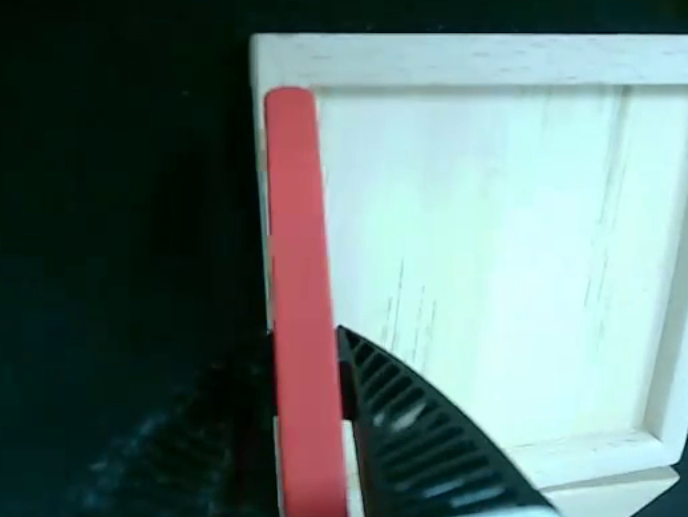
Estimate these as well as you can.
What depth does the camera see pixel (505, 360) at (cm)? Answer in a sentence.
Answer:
Pixel (505, 360) is at a depth of 16.7 centimetres.
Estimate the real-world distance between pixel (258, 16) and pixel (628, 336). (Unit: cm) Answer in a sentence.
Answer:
Between pixel (258, 16) and pixel (628, 336), the distance is 13.4 centimetres.
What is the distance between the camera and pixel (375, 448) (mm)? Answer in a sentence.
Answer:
The distance from the camera to pixel (375, 448) is 95 millimetres.
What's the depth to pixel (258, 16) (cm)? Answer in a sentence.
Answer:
The camera sees pixel (258, 16) at a depth of 12.0 centimetres.
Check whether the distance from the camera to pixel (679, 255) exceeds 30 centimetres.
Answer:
no
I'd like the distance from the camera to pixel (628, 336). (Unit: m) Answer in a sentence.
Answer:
Pixel (628, 336) has a depth from the camera of 0.176 metres.
